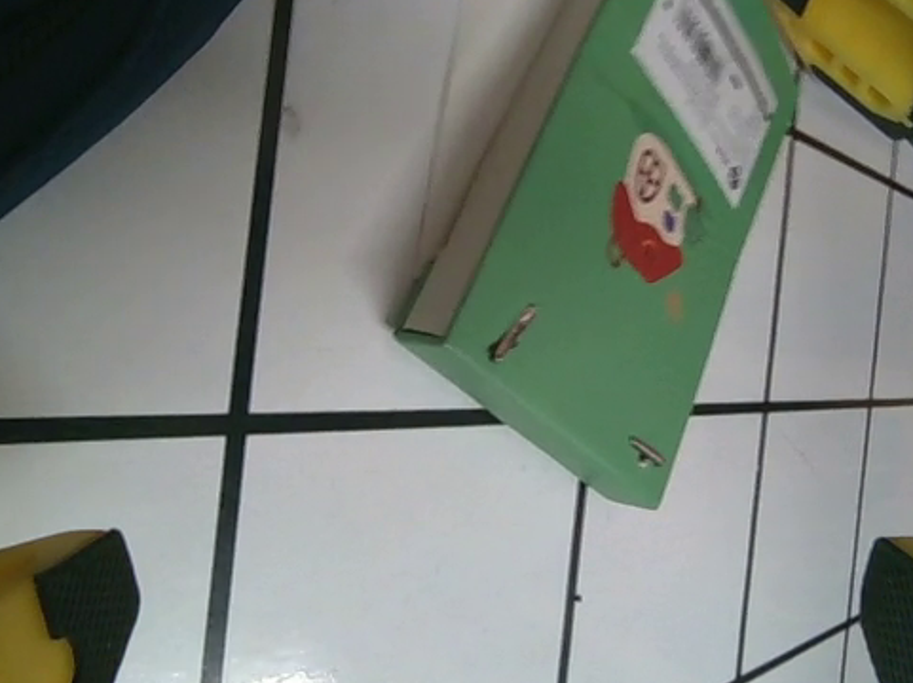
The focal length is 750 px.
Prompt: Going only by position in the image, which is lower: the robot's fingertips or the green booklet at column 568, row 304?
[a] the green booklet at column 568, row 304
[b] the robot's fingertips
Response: [b]

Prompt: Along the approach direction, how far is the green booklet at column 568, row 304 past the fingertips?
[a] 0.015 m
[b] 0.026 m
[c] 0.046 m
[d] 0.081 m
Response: [d]

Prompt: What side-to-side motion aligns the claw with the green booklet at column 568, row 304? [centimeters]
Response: Right 1.6 cm.

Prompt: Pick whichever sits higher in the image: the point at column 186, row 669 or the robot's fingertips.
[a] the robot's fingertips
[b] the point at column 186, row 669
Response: [a]

